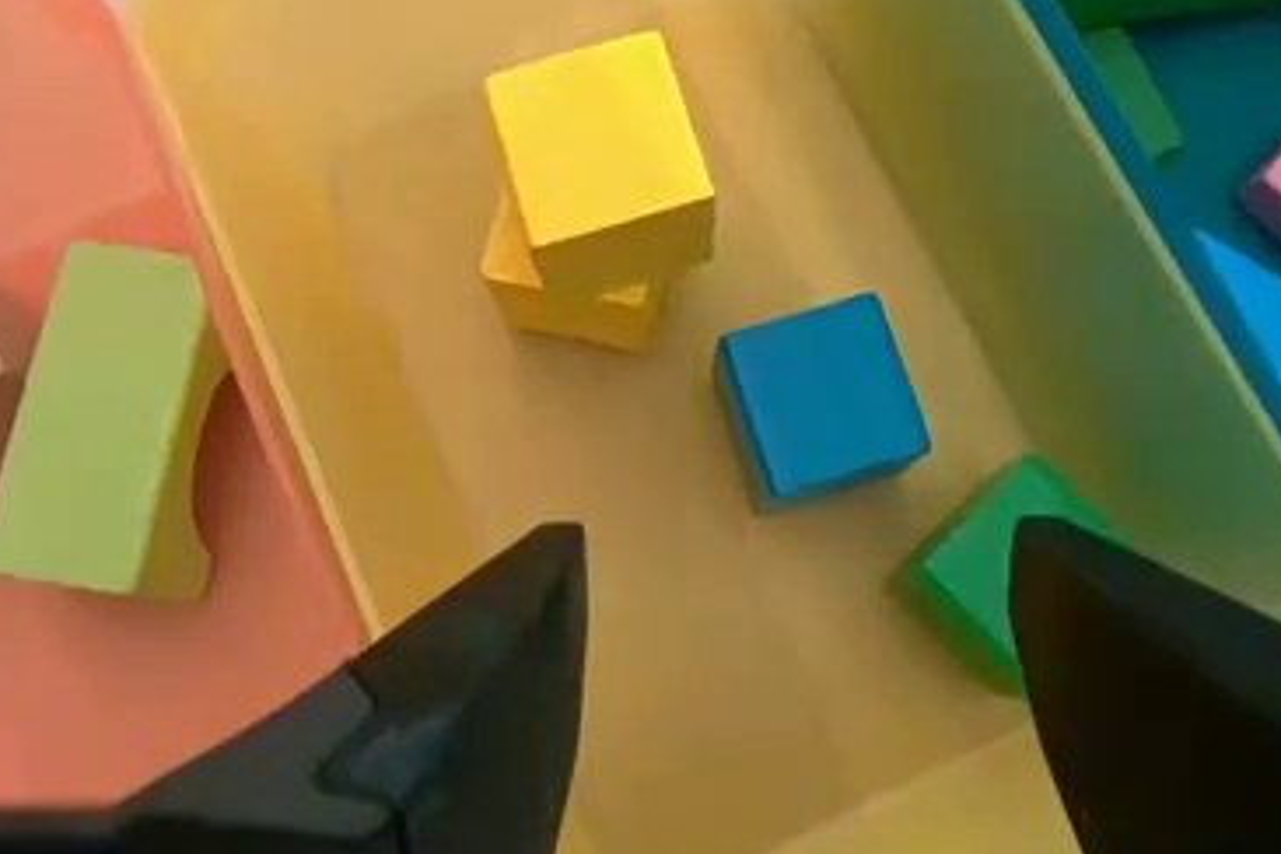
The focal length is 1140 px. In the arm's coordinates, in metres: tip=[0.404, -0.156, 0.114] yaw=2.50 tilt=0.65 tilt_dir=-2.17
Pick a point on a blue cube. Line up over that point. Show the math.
Blue cube: at (817, 400)
Spot straight below the gripper: (756, 666)
Gap right in the image ≈ 0.010 m
Gap up in the image ≈ 0.042 m
Image right, in the arm's axes = (cos(yaw), sin(yaw)) = (cos(2.50), sin(2.50)) = (-0.801, 0.598)
Image up, in the arm's axes = (-sin(yaw), cos(yaw)) = (-0.598, -0.801)
Move = gap right · image right + gap up · image up = 0.010 · (-0.801, 0.598) + 0.042 · (-0.598, -0.801) = (-0.033, -0.028) m
Target = tip + move = (0.404, -0.156) + (-0.033, -0.028) = (0.371, -0.184) m
Length of the move = √((-0.033)² + (-0.028)²) = 0.043 m
Lined up before moving (within 0.02 m)? 0.043 ≥ 0.02, so no
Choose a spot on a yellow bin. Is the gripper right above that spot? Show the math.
Yellow bin: at (617, 680)
Spot straight below the gripper: (756, 666)
Gap right in the image ≈ -0.026 m
Gap up in the image ≈ -0.003 m
Image right, in the arm's axes = (cos(yaw), sin(yaw)) = (cos(2.50), sin(2.50)) = (-0.801, 0.598)
Image up, in the arm's axes = (-sin(yaw), cos(yaw)) = (-0.598, -0.801)
Move = gap right · image right + gap up · image up = -0.026 · (-0.801, 0.598) + (-0.003) · (-0.598, -0.801) = (0.023, -0.013) m
Target = tip + move = (0.404, -0.156) + (0.023, -0.013) = (0.427, -0.169) m
Length of the move = √(0.023² + (-0.013)²) = 0.026 m
Lined up (within 0.02 m)? 0.026 ≥ 0.02, so no
